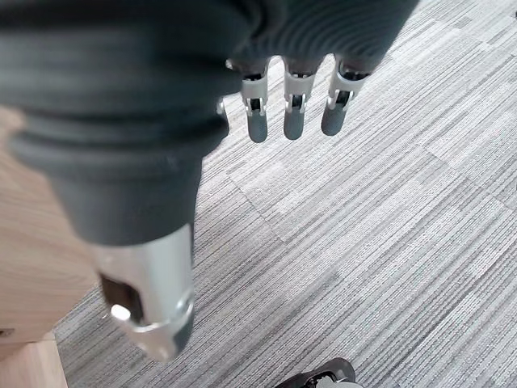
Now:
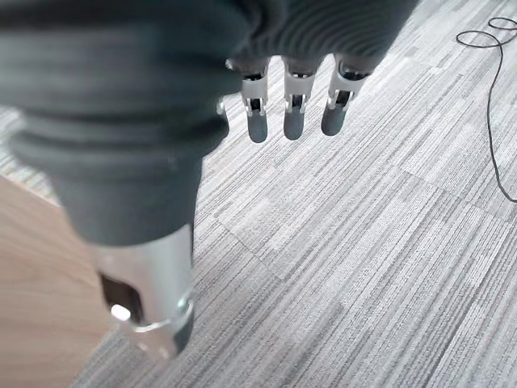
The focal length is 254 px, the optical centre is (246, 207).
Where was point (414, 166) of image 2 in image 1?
[440, 149]
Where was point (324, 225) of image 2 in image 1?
[334, 196]
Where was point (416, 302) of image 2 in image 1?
[412, 282]
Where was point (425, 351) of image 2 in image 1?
[411, 328]
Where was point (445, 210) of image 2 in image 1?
[463, 198]
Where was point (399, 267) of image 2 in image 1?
[402, 248]
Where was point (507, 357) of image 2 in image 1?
[492, 348]
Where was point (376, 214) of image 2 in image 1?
[389, 193]
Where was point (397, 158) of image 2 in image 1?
[423, 138]
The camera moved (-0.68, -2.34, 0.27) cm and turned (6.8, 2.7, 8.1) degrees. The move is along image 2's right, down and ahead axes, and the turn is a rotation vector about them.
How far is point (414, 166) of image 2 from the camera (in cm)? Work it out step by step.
Match in image 1: (440, 149)
Lens distortion: small
Corrected for the turn = (440, 149) rotated by (-6.8, -2.7, -8.1) degrees = (410, 157)
Parallax in y = 157 − 166 = -9 px, too small to triangulate
Estimated depth ≈ 63.8 cm
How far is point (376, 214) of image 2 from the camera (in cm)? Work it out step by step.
Match in image 1: (389, 193)
Lens distortion: small
Corrected for the turn = (389, 193) rotated by (-6.8, -2.7, -8.1) degrees = (372, 204)
Parallax in y = 204 − 214 = -10 px
Pixels from centre = 204 − 207 = -3 px
Depth = (focal length × move down − pixels from centre × move ahead) ÷ parallax = (254 × (-2.34) − (-3) × 0.27) ÷ (-10) = (-594.36 − (-0.81)) ÷ (-10) = -593.55 ÷ (-10) = 59.4 cm
